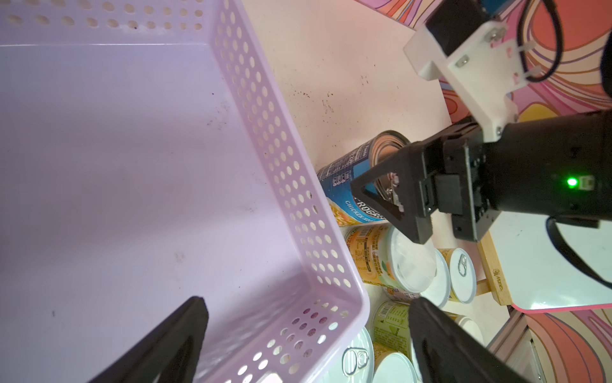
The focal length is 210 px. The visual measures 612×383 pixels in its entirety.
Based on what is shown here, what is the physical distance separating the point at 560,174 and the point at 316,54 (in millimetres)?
332

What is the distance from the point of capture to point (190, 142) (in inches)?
8.84

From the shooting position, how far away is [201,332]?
0.300 ft

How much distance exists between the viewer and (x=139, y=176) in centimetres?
19.7

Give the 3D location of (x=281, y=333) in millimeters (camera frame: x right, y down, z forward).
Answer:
(-27, 141, 221)

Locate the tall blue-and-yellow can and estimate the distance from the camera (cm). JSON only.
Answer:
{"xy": [345, 178], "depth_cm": 22.7}

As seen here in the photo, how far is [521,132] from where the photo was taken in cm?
13.5

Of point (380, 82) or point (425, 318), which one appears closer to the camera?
point (425, 318)

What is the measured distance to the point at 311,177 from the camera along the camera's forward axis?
7.81 inches

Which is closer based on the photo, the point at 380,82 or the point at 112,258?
the point at 112,258

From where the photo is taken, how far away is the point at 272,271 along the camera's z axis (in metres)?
0.24

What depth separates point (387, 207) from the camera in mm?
189

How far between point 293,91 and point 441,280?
326mm

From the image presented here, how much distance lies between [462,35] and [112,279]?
0.30 m

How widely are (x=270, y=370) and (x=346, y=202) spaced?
6.27 inches

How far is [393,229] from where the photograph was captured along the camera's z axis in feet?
0.78

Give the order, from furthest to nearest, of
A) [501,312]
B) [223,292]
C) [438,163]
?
1. [501,312]
2. [223,292]
3. [438,163]

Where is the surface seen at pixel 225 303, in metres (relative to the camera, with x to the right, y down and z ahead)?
(-0.080, 0.106, 0.210)
